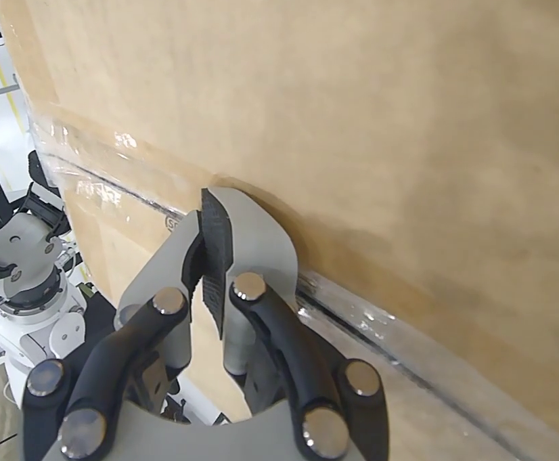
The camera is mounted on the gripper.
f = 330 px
Say which is nearer to the lens: point 75,382 or point 5,422. Return JSON.
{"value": "point 75,382"}
Say which is nearer to the lens: point 56,214 or point 355,392. Return JSON.
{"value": "point 355,392"}
Say which is nearer to the lens: point 127,359 or point 351,239. Return JSON.
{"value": "point 127,359"}
What's the distance from my viewpoint to point 11,243 in cm? Return JSON.
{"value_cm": 25.5}
